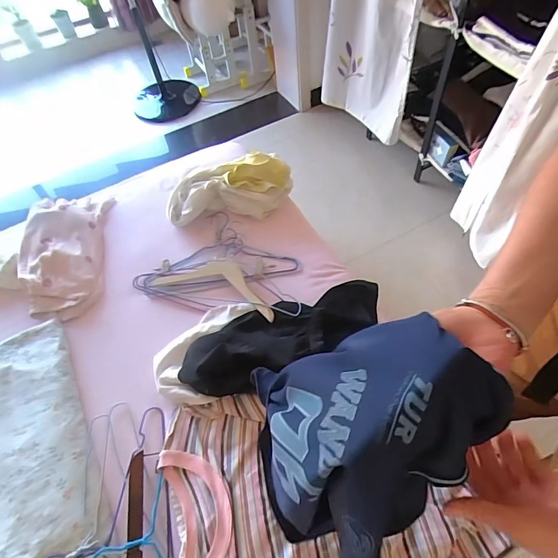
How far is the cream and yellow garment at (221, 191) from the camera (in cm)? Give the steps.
Endpoints: (168, 199), (292, 186)
Physical size ≈ 32.4 cm
Size in pixels = √((292 - 168)² + (199 - 186)²) = 125 px
Focal length ≈ 390 px
Distance = focal length · physical size / size in pixels = 390 · 32.4 / 125 = 101.1 cm
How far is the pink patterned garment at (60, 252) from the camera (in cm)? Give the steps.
Endpoints: (64, 199), (64, 321)
Physical size ≈ 30.6 cm
Size in pixels = 321 - 199 = 122 px
Distance = focal length · physical size / size in pixels = 390 · 30.6 / 122 = 97.8 cm
